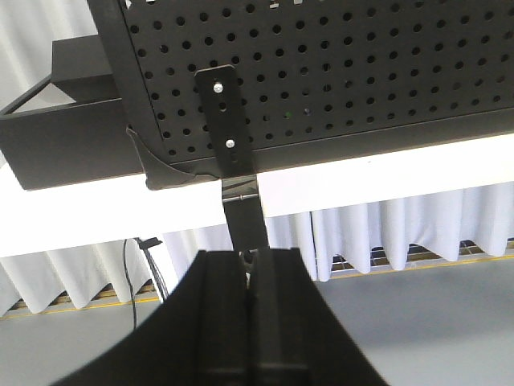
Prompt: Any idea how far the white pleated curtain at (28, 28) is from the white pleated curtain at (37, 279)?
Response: About 32.9 inches.

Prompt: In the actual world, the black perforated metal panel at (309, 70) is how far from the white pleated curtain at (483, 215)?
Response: About 47.6 inches.

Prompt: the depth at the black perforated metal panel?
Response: About 11.7 inches.

